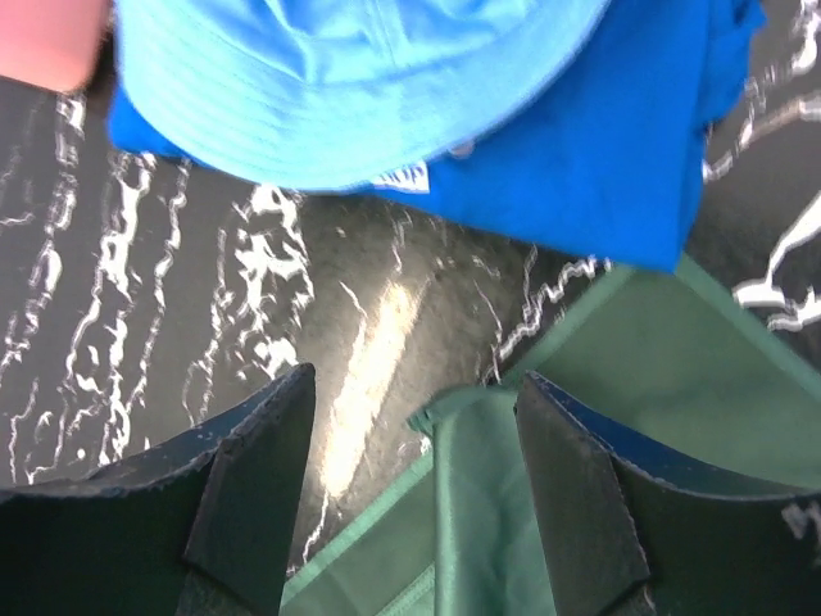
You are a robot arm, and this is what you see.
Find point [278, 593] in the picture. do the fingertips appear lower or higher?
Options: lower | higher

higher

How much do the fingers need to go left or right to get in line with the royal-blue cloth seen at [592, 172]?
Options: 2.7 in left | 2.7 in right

2.7 in right

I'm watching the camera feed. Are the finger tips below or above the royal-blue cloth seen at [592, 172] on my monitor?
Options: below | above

below

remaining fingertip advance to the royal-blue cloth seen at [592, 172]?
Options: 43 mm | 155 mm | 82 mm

82 mm

